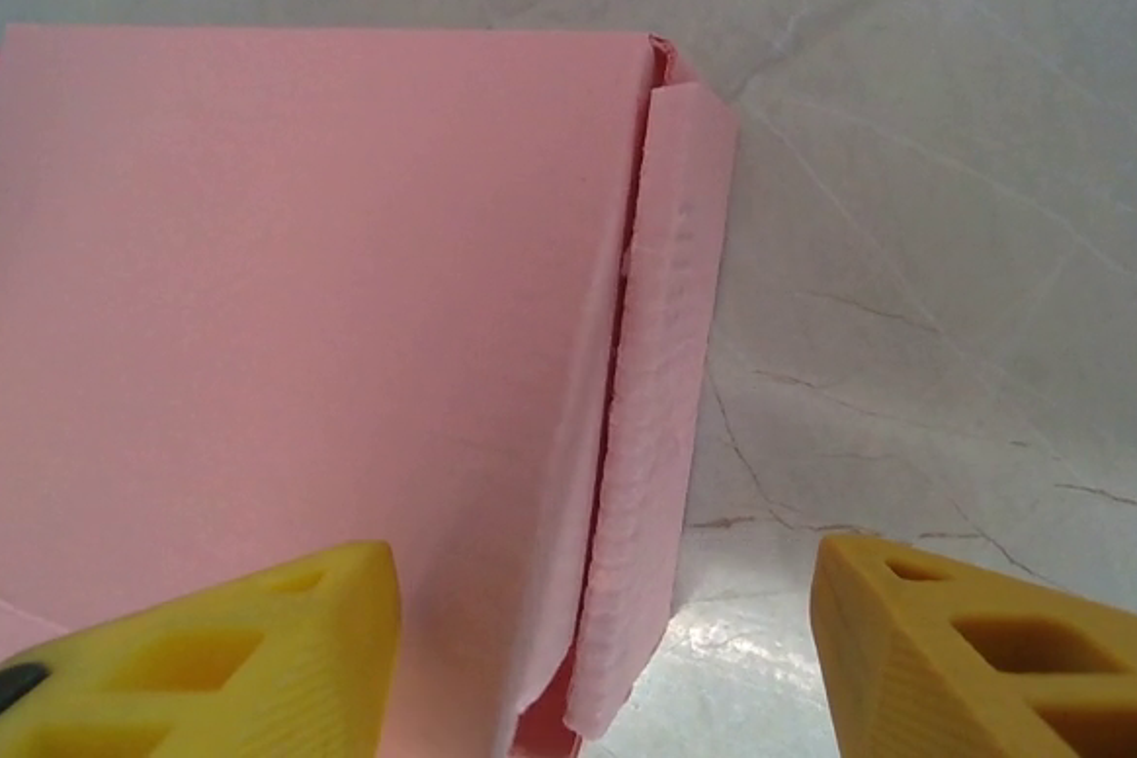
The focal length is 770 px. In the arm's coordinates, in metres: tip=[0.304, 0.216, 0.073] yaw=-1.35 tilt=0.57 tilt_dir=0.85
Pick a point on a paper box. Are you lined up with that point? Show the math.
Paper box: pixel (329, 288)
Spot straight below the gripper: (664, 517)
Offset right in the picture ≈ -0.049 m
Offset up in the picture ≈ 0.036 m
Picture right, in the arm's axes = (cos(yaw), sin(yaw)) = (cos(-1.35), sin(-1.35)) = (0.219, -0.976)
Picture up, in the arm's axes = (-sin(yaw), cos(yaw)) = (0.976, 0.219)
Move = offset right × picture right + offset up × picture up = -0.049 × (0.219, -0.976) + 0.036 × (0.976, 0.219) = (0.024, 0.056) m
Goal = tip + move = (0.304, 0.216) + (0.024, 0.056) = (0.328, 0.272) m
Length of the move = √(0.024² + 0.056²) = 0.061 m
Lined up (within 0.02 m)? 0.061 ≥ 0.02, so no
